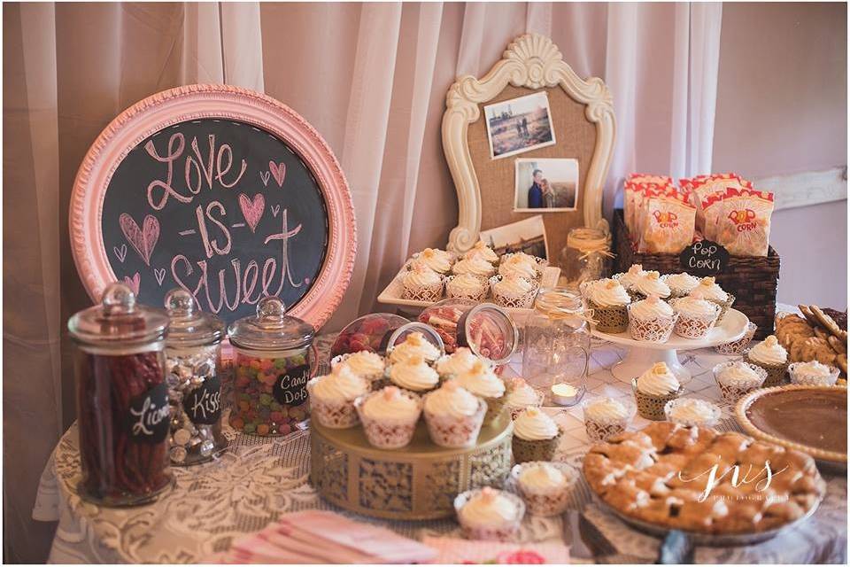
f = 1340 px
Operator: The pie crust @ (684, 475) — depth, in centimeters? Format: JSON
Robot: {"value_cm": 154.3}
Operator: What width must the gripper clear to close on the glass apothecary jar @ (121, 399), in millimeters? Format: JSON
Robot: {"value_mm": 102}
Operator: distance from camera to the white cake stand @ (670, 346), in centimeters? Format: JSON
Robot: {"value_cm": 185.5}
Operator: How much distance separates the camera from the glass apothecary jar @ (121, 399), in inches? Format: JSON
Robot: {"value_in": 58.7}
